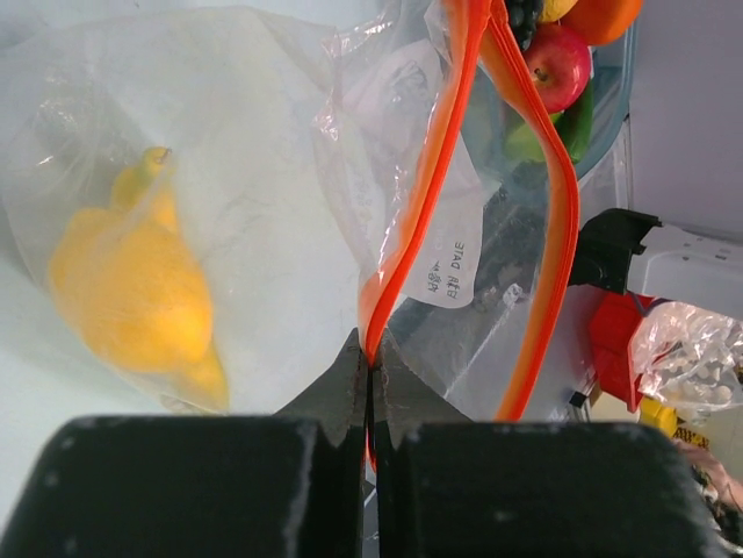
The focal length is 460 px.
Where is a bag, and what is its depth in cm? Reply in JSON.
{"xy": [207, 171], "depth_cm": 28.9}
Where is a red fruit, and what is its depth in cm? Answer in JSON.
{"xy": [558, 57], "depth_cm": 39.5}
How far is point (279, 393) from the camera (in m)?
0.375
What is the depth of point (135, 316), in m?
0.266
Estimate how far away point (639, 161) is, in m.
0.744
